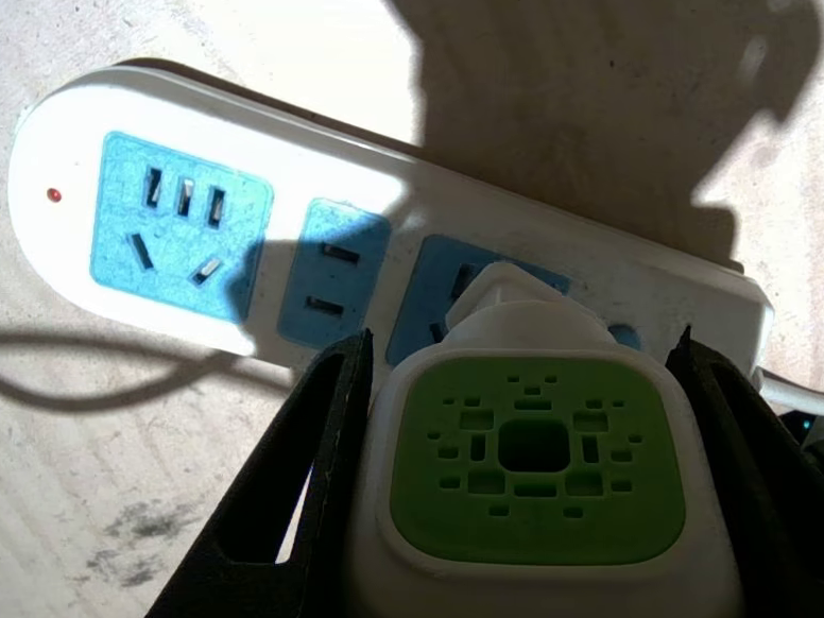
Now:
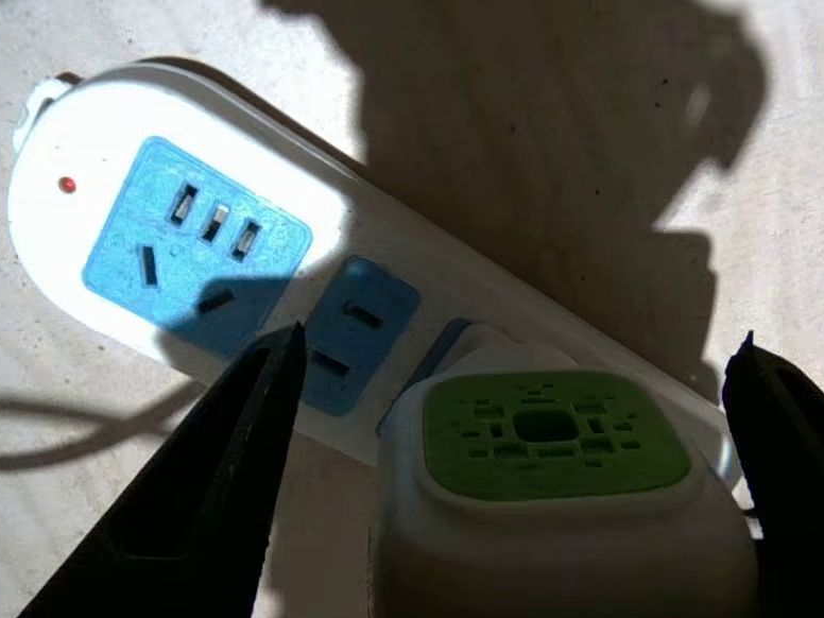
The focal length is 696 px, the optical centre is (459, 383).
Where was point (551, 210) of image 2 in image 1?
[564, 87]
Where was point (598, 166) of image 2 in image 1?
[612, 37]
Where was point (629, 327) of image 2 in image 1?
[649, 212]
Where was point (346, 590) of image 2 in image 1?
hidden
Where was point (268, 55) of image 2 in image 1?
out of view
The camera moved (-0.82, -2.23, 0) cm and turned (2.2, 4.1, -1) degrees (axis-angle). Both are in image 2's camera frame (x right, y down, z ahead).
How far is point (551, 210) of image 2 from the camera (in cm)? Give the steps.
In image 1: (564, 87)
Lens distortion: small
Without the rotation = (564, 87) rotated by (-2.2, -4.1, 1) degrees = (517, 122)
Disparity in y = 122 - 210 = -88 px
Pixels from centre = 122 - 383 = -261 px
Depth = (focal length · move down - pixels from centre · move ahead) / disparity = (696 · (-2.23) - (-261) · 0) / (-88) = (-1552.08 - 0) / (-88) = -1552.08 / (-88) = 17.6 cm
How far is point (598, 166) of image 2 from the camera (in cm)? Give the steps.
In image 1: (612, 37)
Lens distortion: small
Without the rotation = (612, 37) rotated by (-2.2, -4.1, 1) degrees = (564, 76)
Disparity in y = 76 - 166 = -90 px
Pixels from centre = 76 - 383 = -307 px
Depth = (focal length · move down - pixels from centre · move ahead) / disparity = (696 · (-2.23) - (-307) · 0) / (-90) = (-1552.08 - 0) / (-90) = -1552.08 / (-90) = 17.2 cm
